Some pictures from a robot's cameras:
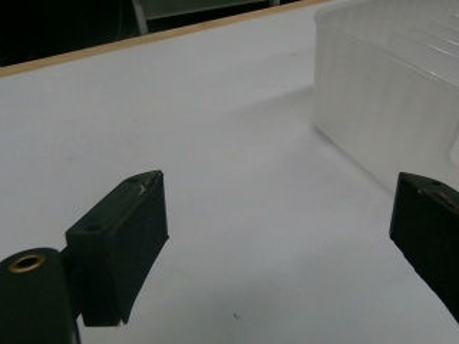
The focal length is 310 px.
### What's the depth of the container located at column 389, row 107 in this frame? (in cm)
18.2

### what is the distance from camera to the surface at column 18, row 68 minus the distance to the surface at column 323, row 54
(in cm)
17.9

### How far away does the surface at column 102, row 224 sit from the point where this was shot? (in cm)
6.8

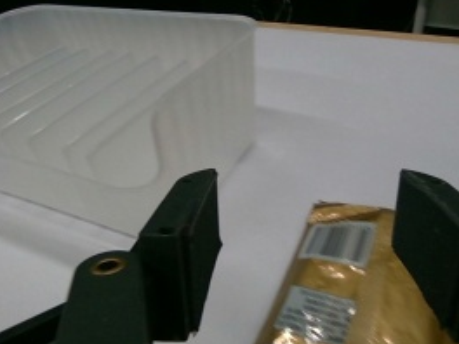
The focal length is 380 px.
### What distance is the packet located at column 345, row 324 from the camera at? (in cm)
15.3

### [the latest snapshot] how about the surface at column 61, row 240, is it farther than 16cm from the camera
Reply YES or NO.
YES.

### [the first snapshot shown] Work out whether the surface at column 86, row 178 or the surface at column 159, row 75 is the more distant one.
surface at column 159, row 75

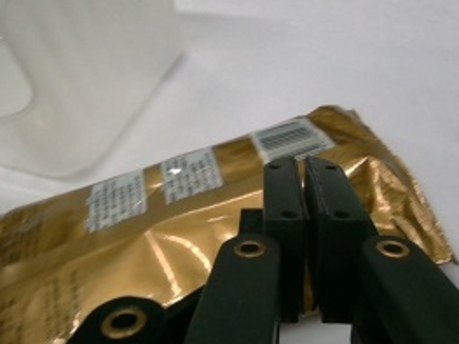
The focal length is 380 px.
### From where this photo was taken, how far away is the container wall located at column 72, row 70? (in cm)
17.9

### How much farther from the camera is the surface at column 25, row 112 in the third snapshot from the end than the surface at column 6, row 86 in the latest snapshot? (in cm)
11.0

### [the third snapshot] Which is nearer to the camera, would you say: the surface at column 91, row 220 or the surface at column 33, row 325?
surface at column 33, row 325

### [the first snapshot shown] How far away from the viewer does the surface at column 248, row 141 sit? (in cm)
26.4

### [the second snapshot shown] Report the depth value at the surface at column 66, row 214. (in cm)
26.8

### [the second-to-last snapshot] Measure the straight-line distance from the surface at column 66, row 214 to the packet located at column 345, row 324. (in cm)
19.8

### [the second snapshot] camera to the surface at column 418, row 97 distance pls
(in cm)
32.3

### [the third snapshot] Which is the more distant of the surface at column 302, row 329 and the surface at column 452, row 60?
surface at column 452, row 60

